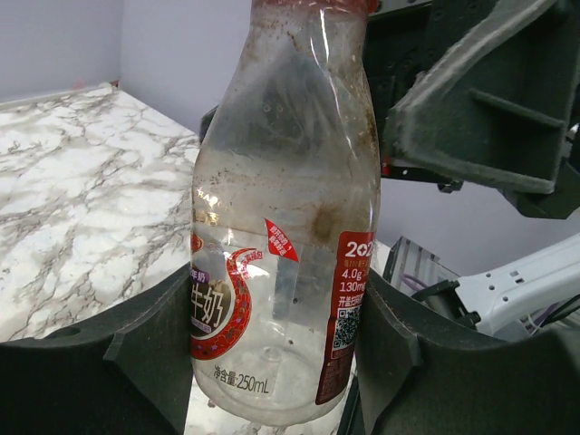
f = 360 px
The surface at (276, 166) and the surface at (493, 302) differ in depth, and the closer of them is the surface at (276, 166).
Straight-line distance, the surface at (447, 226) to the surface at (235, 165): 0.682 m.
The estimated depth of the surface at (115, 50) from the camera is 0.777 m.
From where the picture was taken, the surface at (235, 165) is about 0.108 m away.
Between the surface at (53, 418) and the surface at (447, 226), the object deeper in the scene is the surface at (447, 226).
